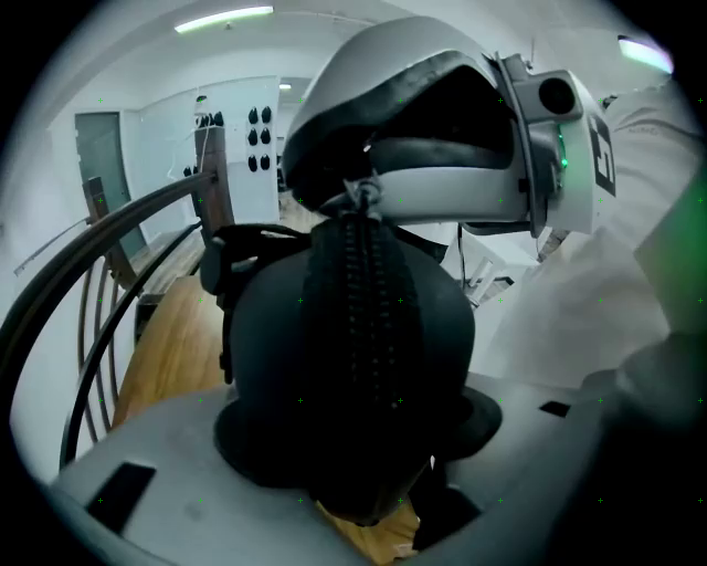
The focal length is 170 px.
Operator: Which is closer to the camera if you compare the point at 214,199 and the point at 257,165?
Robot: The point at 214,199
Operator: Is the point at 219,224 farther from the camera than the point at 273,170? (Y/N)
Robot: N
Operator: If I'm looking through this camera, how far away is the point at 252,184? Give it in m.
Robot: 2.17 meters
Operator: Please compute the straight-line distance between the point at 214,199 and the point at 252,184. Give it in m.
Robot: 1.89 meters
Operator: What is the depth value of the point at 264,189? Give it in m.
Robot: 2.28 meters
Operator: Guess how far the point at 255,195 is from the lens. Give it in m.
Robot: 2.29 meters
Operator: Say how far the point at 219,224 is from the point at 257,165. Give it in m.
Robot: 1.89 meters
